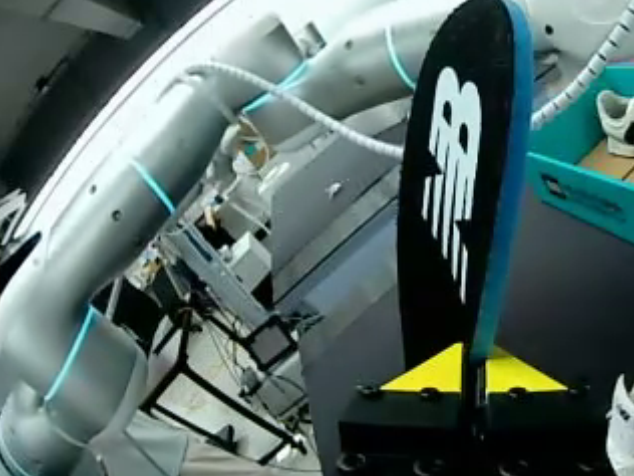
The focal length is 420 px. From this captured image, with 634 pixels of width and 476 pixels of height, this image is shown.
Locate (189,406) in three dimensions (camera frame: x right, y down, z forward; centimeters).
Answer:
(-119.9, 141.0, 334.3)

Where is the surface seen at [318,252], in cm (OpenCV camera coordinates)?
(0.3, 4.7, 145.7)

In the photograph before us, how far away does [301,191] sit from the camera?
87.67 inches

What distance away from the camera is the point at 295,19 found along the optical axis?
4.070m

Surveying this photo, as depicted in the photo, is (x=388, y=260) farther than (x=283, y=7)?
No

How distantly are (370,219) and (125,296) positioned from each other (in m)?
3.214

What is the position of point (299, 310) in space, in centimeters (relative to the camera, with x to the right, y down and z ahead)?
(-6.5, 23.6, 139.8)

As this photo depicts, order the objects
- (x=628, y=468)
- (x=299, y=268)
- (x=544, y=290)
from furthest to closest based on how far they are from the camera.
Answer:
(x=299, y=268) → (x=544, y=290) → (x=628, y=468)

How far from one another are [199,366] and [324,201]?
2636 mm

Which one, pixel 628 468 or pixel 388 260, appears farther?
pixel 388 260

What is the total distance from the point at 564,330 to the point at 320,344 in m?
0.612

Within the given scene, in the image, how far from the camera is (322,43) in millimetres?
1559

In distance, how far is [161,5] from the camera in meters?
4.032

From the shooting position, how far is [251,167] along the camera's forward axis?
14.371 feet

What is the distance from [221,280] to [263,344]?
398mm

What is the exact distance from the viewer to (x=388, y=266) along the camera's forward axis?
103.0 centimetres

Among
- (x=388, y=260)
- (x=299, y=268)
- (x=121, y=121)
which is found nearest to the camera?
(x=388, y=260)

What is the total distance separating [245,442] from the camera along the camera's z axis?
7.854 ft

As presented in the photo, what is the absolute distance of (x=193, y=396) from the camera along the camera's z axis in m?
3.416

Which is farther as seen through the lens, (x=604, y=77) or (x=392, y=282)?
(x=392, y=282)

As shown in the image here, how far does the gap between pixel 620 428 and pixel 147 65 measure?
497.5 cm

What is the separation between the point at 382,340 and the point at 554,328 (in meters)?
0.378

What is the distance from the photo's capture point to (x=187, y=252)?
84.00 inches
